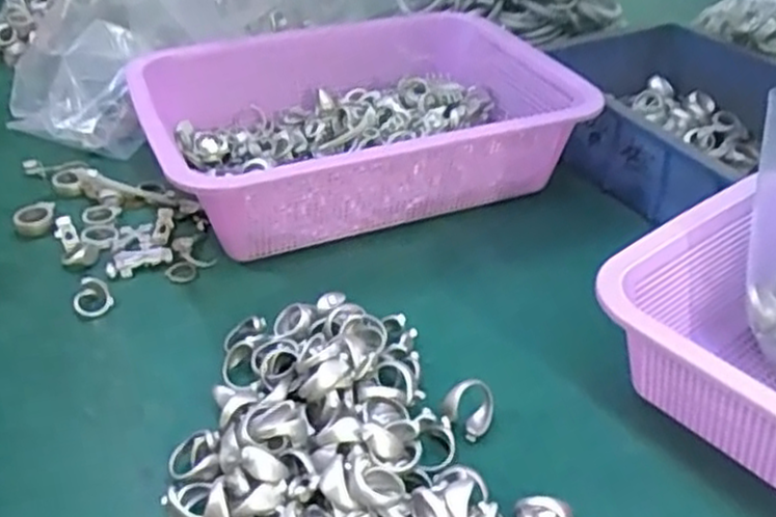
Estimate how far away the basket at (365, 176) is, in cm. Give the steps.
Endpoints: (161, 171), (592, 84)
Physical size ≈ 33.0 cm
Size in pixels = √((592 - 161)² + (171 - 84)²) = 440 px
Focal length ≈ 780 px
Depth = focal length × physical size / size in pixels = 780 × 33.0 / 440 = 58.5 cm
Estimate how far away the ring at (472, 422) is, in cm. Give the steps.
Endpoints: (450, 389), (488, 430)
Physical size ≈ 2.8 cm
Size in pixels = √((488 - 450)² + (430 - 389)²) = 56 px
Depth = focal length × physical size / size in pixels = 780 × 2.8 / 56 = 39.0 cm
